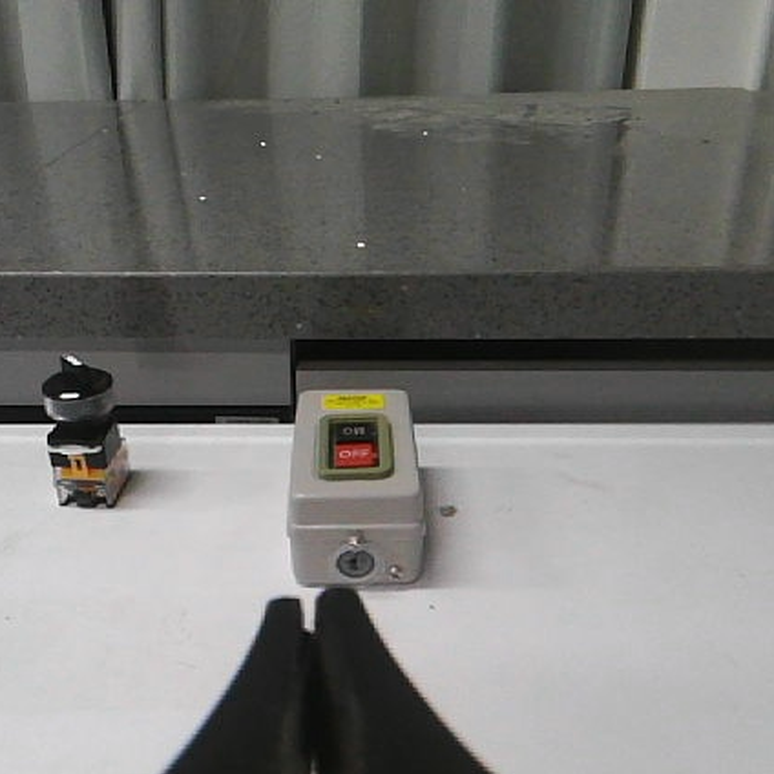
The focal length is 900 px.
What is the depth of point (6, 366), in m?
0.532
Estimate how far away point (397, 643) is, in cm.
36.7
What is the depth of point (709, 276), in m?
0.467
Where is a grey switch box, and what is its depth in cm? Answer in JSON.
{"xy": [356, 493], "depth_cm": 37.7}
